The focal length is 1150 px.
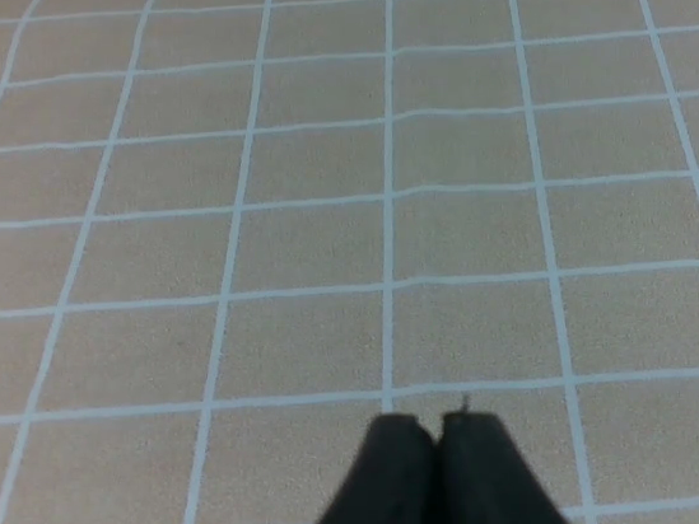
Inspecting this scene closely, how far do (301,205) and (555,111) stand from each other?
0.09 meters

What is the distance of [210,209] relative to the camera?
1.205ft

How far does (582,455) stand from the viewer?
0.28 metres

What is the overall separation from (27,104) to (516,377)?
0.22 meters

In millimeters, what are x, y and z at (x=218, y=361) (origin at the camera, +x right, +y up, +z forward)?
(-36, -27, 320)

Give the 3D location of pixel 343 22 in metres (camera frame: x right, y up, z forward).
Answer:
(-0.002, 0.092, 0.435)

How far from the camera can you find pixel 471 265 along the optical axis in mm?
335

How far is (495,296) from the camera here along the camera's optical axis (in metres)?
0.33

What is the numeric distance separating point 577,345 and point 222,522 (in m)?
0.10

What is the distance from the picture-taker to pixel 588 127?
0.37 meters

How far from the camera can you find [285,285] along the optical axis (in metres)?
0.34

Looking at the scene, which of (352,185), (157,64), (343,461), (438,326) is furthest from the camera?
(157,64)

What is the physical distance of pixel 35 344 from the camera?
0.34 m

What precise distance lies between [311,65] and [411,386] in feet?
0.51

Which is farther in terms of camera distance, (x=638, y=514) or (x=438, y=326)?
(x=438, y=326)

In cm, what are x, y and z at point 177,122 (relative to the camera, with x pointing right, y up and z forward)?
(-6.0, 4.9, 40.2)

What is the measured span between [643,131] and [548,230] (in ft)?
0.18

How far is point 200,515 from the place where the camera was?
286 mm

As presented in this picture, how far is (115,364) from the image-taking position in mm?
325

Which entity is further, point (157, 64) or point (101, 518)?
point (157, 64)

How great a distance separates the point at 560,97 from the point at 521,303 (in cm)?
9.6

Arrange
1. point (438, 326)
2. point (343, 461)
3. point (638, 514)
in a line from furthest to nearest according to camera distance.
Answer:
point (438, 326) → point (343, 461) → point (638, 514)

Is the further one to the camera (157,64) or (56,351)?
(157,64)
